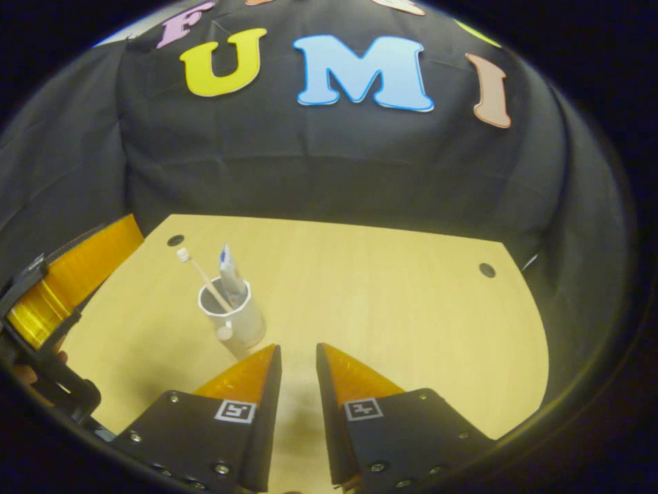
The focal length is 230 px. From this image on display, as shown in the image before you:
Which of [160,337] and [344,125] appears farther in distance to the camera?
[344,125]

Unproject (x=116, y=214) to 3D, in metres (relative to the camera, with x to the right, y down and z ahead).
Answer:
(-0.908, -0.175, 0.610)

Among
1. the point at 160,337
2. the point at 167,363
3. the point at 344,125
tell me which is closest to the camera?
the point at 167,363

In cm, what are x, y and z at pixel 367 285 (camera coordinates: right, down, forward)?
(8.0, 8.9, 44.3)

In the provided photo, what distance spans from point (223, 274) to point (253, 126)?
50.8 cm

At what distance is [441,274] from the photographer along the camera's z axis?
0.467 meters

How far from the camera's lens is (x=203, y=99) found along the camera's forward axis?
0.443 meters

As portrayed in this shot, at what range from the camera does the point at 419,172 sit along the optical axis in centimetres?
52.7

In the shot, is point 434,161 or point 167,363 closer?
point 167,363

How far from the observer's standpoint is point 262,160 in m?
0.580

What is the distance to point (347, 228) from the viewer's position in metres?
0.606

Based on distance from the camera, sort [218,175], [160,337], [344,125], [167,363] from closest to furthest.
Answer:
1. [167,363]
2. [160,337]
3. [344,125]
4. [218,175]

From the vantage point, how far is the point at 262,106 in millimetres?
464

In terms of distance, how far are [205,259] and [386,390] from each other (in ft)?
1.715

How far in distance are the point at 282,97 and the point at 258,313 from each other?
57.6cm

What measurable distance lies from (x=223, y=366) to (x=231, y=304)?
0.431 ft

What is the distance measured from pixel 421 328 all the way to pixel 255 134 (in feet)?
2.205

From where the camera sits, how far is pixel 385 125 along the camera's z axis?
1.490 ft

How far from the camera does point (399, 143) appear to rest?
48.1 cm

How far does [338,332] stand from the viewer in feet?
1.170

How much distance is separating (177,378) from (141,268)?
372 mm

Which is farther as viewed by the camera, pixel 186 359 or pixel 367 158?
pixel 367 158

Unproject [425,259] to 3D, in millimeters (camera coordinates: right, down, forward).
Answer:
(240, 32, 509)
